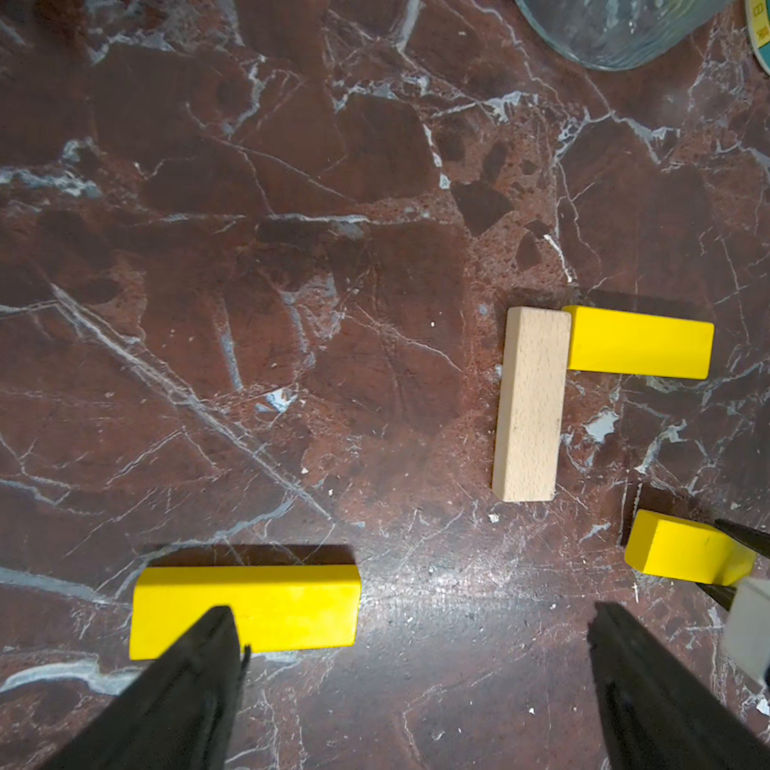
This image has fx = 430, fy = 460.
Determine whether the yellow bar at (680, 549) is within 0.3 m of the end-effector fingertips.
A. Yes
B. No
A. Yes
Side of the yellow block at (295, 605) with respect to the end effector: left or right?
A. left
B. right
A. left
How far is it, along the gripper's heading, from the fingertips to the yellow block at (295, 605)?
A. 0.063 m
B. 0.126 m
A. 0.063 m
